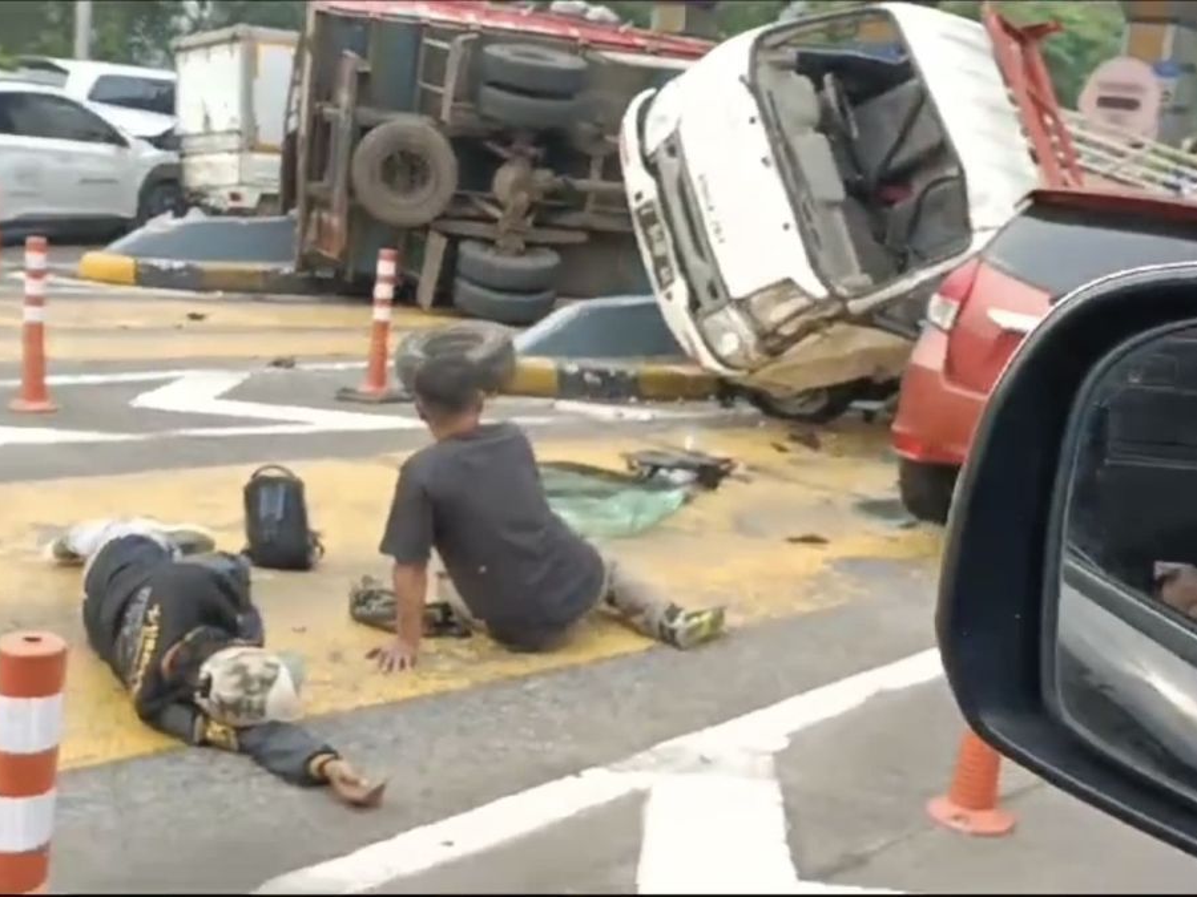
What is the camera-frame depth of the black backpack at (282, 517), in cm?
631.6
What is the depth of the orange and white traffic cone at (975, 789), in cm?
456.2
